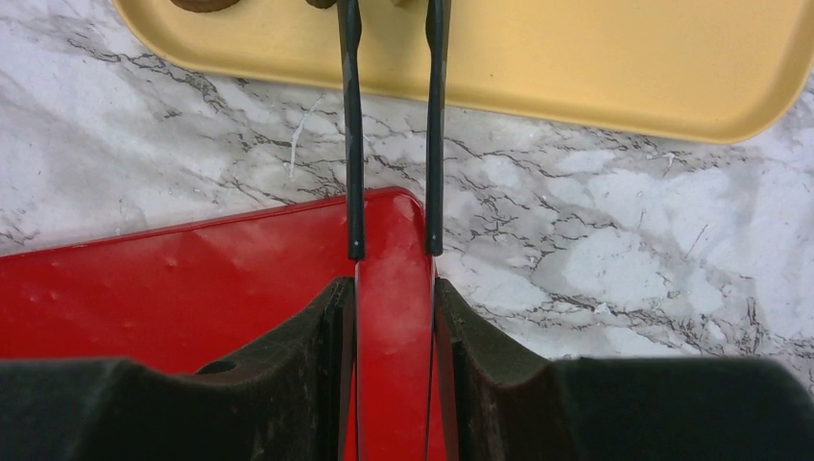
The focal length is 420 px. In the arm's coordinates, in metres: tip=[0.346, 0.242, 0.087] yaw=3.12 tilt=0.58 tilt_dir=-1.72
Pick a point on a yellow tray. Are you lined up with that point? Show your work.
Yellow tray: at (685, 69)
Going straight down, the gripper lands at: (388, 229)
Gap right in the picture ≈ 0.144 m
Gap up in the picture ≈ 0.077 m
Picture right, in the arm's axes = (cos(yaw), sin(yaw)) = (cos(3.12), sin(3.12)) = (-1.000, 0.022)
Picture up, in the arm's axes = (-sin(yaw), cos(yaw)) = (-0.022, -1.000)
Move = gap right * picture right + gap up * picture up = 0.144 * (-1.000, 0.022) + 0.077 * (-0.022, -1.000) = (-0.146, -0.074) m
Target = tip + move = (0.346, 0.242) + (-0.146, -0.074) = (0.200, 0.168) m
Length of the move = sqrt((-0.146)^2 + (-0.074)^2) = 0.164 m
Lined up (within 0.02 m)? 0.164 >= 0.02, so no
